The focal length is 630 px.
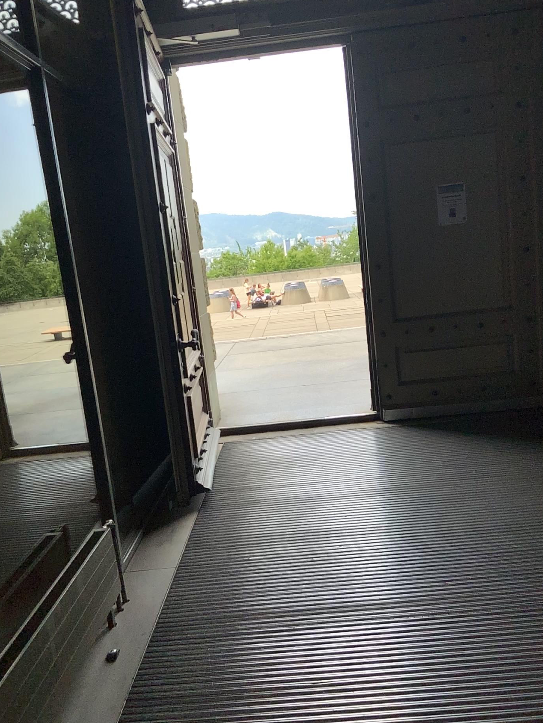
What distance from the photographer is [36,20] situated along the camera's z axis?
264cm

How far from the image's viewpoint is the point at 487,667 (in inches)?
82.7

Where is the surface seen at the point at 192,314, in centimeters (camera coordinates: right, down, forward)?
(-61, -37, 488)

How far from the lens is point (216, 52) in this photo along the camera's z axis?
4.42 m

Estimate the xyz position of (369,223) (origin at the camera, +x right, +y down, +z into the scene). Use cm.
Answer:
(74, -105, 473)

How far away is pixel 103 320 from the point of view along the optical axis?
13.1 ft

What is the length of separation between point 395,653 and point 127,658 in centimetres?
99

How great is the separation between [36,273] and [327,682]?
2591mm

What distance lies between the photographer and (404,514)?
3284 mm

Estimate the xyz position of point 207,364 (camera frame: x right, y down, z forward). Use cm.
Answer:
(-50, 2, 494)

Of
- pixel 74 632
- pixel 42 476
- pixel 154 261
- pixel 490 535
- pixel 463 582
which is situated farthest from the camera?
pixel 42 476

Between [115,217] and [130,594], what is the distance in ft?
7.93

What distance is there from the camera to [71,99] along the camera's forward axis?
13.2ft

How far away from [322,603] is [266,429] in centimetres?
244

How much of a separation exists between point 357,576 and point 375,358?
2.41m

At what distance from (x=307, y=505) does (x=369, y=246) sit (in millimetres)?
2149

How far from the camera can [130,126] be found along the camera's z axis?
339cm

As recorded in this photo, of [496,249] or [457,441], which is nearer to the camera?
[457,441]

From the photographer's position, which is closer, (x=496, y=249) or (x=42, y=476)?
(x=42, y=476)

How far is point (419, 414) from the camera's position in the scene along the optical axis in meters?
4.92

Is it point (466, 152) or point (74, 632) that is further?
point (466, 152)

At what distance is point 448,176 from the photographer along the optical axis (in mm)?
4659

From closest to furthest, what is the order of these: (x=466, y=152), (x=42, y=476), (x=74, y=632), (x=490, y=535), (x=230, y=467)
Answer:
(x=74, y=632)
(x=490, y=535)
(x=42, y=476)
(x=230, y=467)
(x=466, y=152)
